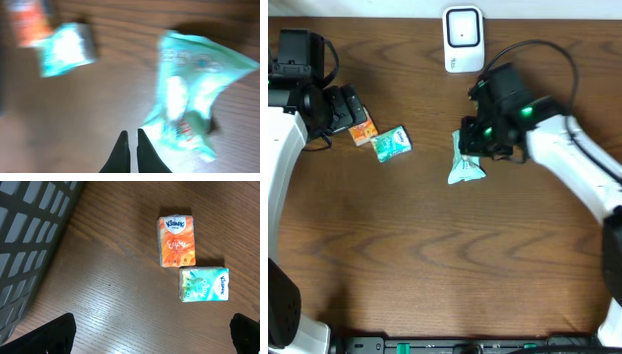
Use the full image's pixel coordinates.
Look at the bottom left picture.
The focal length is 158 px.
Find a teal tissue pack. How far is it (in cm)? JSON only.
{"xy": [204, 284], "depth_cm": 23.8}
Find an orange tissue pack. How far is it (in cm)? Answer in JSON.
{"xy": [176, 240], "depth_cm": 23.1}
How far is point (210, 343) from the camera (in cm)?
28.3
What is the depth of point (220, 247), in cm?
26.7
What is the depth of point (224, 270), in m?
0.240
